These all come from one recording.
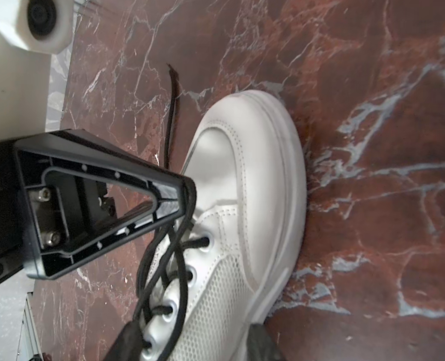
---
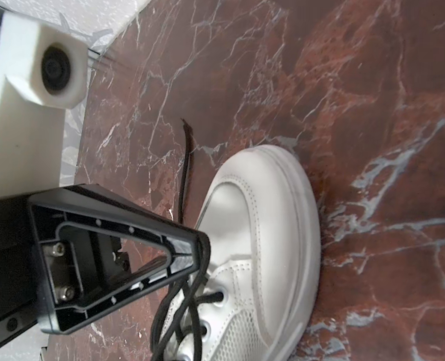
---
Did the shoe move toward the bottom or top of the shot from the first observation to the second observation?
Bottom.

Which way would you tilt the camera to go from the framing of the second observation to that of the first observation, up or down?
Down.

